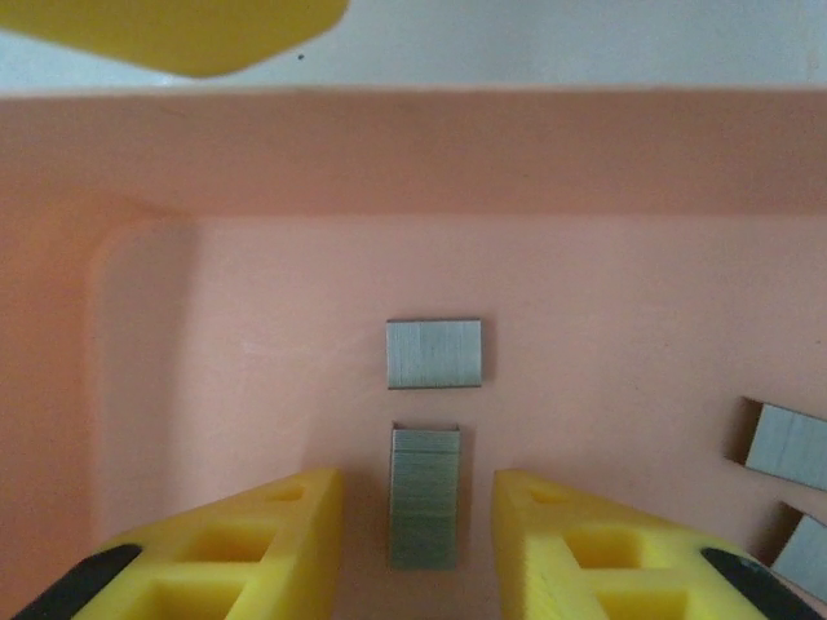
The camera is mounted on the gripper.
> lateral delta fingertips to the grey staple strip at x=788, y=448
For the grey staple strip at x=788, y=448: 6.8cm to the right.
